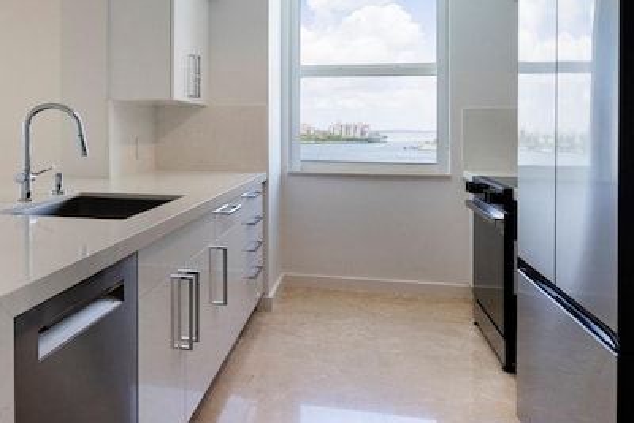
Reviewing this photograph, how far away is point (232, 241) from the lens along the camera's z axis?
8.90ft

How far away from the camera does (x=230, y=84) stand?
3761 millimetres

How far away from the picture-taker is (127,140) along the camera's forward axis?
3.40 m

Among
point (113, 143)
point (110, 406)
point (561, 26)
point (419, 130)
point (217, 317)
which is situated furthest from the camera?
point (419, 130)

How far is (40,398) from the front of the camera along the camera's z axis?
3.31 ft

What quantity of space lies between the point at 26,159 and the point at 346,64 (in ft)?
8.92

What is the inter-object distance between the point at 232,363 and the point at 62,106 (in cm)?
151

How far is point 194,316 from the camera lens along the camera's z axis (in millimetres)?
1945

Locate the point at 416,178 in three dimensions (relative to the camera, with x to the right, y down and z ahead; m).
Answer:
(0.74, -0.25, 4.16)

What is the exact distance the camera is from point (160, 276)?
5.48ft

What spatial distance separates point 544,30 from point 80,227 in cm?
159

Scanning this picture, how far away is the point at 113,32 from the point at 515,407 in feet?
9.31

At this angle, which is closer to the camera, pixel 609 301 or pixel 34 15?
pixel 609 301

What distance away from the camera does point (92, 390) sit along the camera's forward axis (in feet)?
3.97

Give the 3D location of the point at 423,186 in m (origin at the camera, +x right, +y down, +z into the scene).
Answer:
(0.80, -0.19, 4.17)

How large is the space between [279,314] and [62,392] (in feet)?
8.53

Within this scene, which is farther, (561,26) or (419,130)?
(419,130)

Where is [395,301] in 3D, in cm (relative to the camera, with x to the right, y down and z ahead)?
(57, 66, 405)

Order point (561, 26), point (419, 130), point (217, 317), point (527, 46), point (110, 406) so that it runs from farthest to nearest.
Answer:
point (419, 130), point (217, 317), point (527, 46), point (561, 26), point (110, 406)

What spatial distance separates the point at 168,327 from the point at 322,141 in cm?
277

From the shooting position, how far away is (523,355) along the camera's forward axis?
7.11 feet

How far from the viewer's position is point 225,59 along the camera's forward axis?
3.75 m

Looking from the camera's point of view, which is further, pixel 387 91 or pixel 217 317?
pixel 387 91
